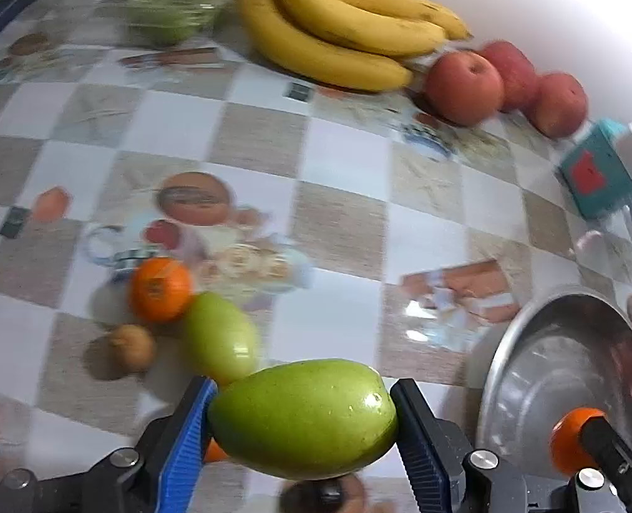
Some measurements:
Let me know the depth of the spot at (293, 155).
[A] 27.5 centimeters [B] 7.2 centimeters [C] 14.1 centimeters
A
What's the length of the vector from the spot at (243, 263) to the spot at (293, 155)?
[A] 4.3 centimeters [B] 6.3 centimeters [C] 9.3 centimeters
C
Can you tell me which is farther away, the spot at (491, 432) or the spot at (269, 29)?
[A] the spot at (269, 29) [B] the spot at (491, 432)
A
